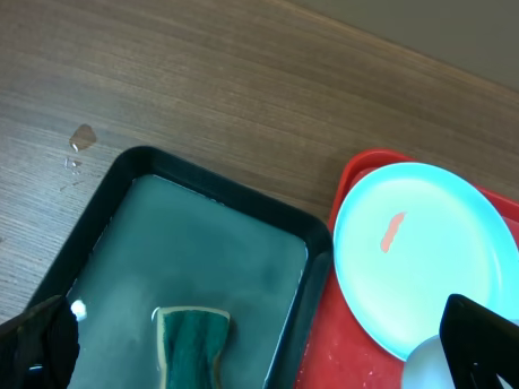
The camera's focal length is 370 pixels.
[request] If the camera pans right, will the smeared plate @ [425, 248] drift toward the middle of the frame? Format: JSON
[reply] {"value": "yes"}
[request] From the wrist camera's view, if the gripper slides right, is it moving away from or toward the green sponge @ [192, 326]? Format: JSON
[reply] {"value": "away from"}
